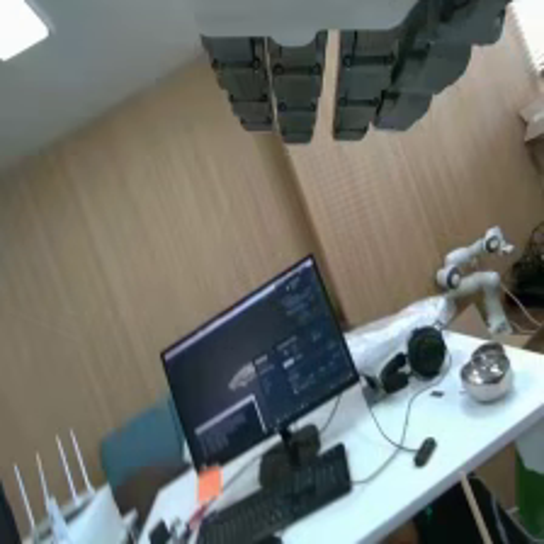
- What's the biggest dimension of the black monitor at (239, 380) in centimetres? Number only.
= 53.2
